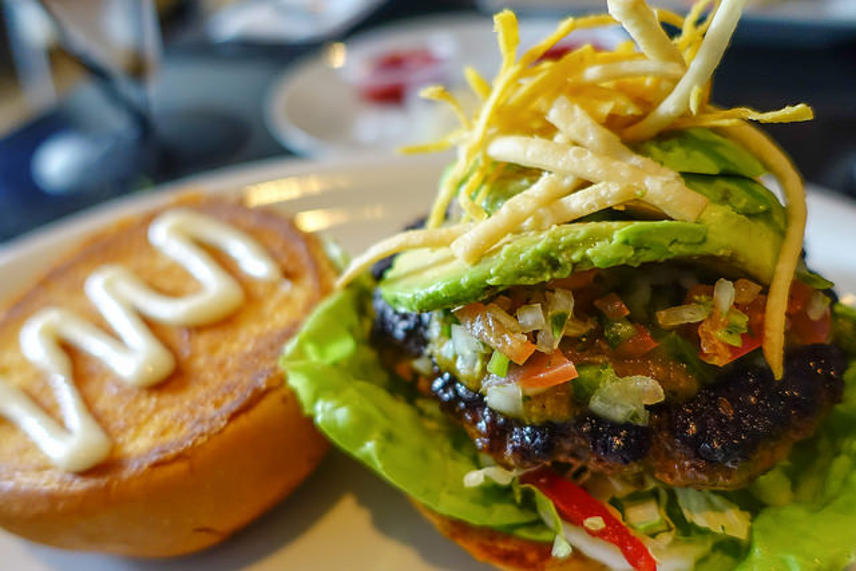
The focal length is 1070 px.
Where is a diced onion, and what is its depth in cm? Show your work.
Position in the image: (626, 399)
Edges: (589, 407), (662, 391)
Span in the image = √((662 − 589)² + (407 − 391)²) = 75 px
True span ≈ 1.7 cm
Distance = focal length × true span / span in the image = 1070 × 1.7 / 75 = 24.3 cm
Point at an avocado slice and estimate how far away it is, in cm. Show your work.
Position in the image: (577, 252)
Edges: (380, 284), (777, 232)
Span in the image = √((777 − 380)² + (284 − 232)²) = 400 px
True span ≈ 8.6 cm
Distance = focal length × true span / span in the image = 1070 × 8.6 / 400 = 23.0 cm
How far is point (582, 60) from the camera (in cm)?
24.7
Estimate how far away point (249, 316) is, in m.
0.302
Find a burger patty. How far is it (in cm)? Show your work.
Position in the image: (672, 433)
Edges: (375, 337), (816, 425)
Span in the image = √((816 − 375)² + (425 − 337)²) = 450 px
True span ≈ 10.2 cm
Distance = focal length × true span / span in the image = 1070 × 10.2 / 450 = 24.3 cm
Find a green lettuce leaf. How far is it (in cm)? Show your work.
Position in the image: (392, 419)
Edges: (301, 330), (550, 539)
Span in the image = √((550 − 301)² + (539 − 330)²) = 325 px
True span ≈ 8.2 cm
Distance = focal length × true span / span in the image = 1070 × 8.2 / 325 = 27.0 cm
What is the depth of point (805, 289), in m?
0.251
